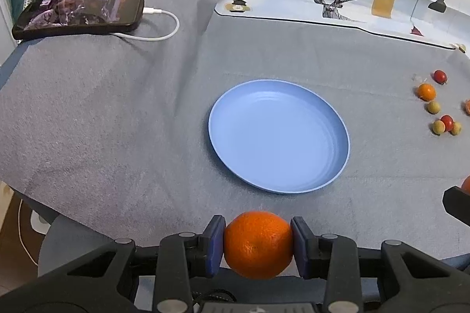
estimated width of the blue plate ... 19.9 centimetres.
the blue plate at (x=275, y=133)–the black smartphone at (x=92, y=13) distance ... 29.2 centimetres.
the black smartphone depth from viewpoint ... 26.4 centimetres.
